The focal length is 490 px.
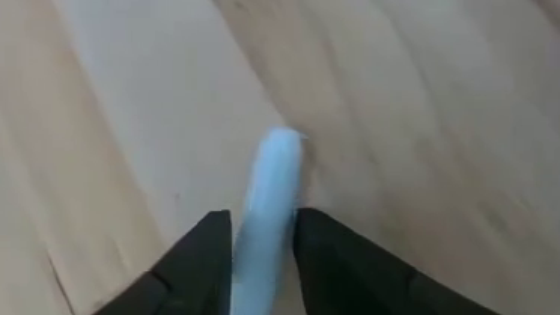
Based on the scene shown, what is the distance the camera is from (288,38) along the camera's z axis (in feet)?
0.315

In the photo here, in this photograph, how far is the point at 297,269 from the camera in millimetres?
101

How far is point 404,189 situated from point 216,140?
0.038 metres

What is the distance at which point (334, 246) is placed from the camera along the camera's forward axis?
86mm

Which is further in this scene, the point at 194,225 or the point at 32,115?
the point at 32,115

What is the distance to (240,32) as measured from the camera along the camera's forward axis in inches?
3.91

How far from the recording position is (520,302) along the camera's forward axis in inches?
3.13

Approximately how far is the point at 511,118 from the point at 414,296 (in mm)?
35

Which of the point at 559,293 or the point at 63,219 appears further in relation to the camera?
the point at 63,219

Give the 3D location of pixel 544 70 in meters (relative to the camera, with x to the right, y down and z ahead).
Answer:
(0.042, -0.014, 0.083)

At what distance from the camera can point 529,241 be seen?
0.261 ft

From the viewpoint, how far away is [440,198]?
0.087m

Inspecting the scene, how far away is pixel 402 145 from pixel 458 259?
0.021 meters

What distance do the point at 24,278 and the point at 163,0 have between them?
0.257ft

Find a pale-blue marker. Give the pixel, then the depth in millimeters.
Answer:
(258, 235), 95 millimeters

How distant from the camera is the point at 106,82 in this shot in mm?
110

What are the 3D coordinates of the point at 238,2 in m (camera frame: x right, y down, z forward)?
(-0.009, -0.032, 0.099)
